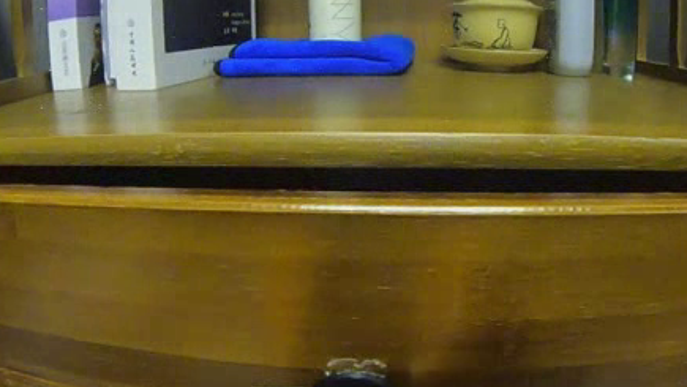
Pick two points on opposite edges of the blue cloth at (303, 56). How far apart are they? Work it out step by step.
Real span ≈ 14.3 cm
Edge pixels: (224, 59), (414, 54)
Apparent span = sqrt((414 - 224)^2 + (59 - 54)^2) = 190 px
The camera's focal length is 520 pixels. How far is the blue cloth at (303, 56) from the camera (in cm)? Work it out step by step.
Depth = focal length * real span / apparent span = 520 * 14.3 / 190 = 39.1 cm
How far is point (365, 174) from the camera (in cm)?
17.8
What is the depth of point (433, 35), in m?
0.498
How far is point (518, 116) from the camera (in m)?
0.196
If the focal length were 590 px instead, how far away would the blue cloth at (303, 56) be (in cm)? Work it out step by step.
Depth = focal length * real span / apparent span = 590 * 14.3 / 190 = 44.4 cm
